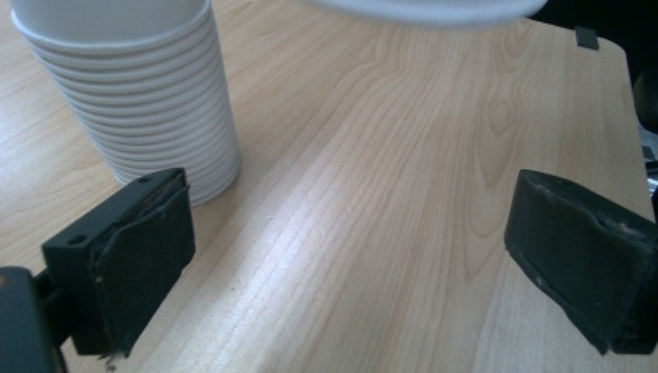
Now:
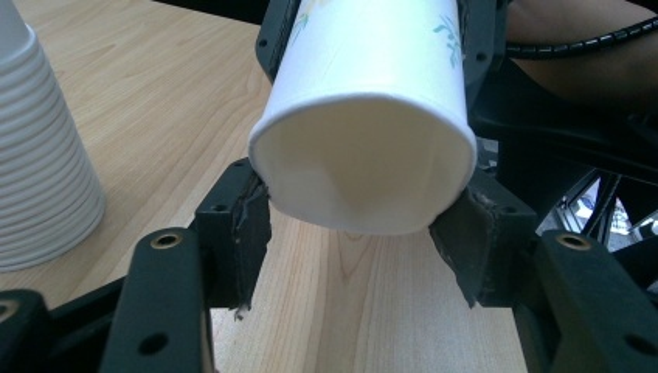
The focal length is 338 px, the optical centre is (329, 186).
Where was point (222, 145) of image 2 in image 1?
[348, 113]
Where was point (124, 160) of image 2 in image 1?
[258, 120]
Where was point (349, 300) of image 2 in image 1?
[471, 302]
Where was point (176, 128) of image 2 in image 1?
[304, 91]
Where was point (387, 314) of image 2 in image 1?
[512, 327]
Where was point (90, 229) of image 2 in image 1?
[228, 184]
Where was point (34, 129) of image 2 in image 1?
[199, 91]
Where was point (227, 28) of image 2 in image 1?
out of view
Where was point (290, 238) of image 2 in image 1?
[412, 223]
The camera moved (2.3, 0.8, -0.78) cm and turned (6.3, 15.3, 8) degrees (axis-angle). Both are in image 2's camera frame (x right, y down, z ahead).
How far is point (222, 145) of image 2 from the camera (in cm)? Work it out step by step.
Match in image 1: (348, 113)
Lens distortion: small
Without the rotation = (348, 113) rotated by (-6.3, -15.3, -8) degrees = (249, 154)
Disparity in x = 249 - 222 = 27 px
Pixels from centre = 249 - 329 = -80 px
Depth = (focal length * move right - pixels from centre * move ahead) / disparity = (338 * 2.3 - (-80) * (-0.78)) / 27 = (777.4 - 62.4) / 27 = 715 / 27 = 26.5 cm
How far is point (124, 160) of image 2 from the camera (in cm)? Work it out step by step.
Match in image 1: (258, 120)
Lens distortion: small
Without the rotation = (258, 120) rotated by (-6.3, -15.3, -8) degrees = (151, 171)
Disparity in x = 151 - 124 = 27 px
Pixels from centre = 151 - 329 = -178 px
Depth = (focal length * move right - pixels from centre * move ahead) / disparity = (338 * 2.3 - (-178) * (-0.78)) / 27 = (777.4 - 138.84) / 27 = 638.56 / 27 = 23.7 cm
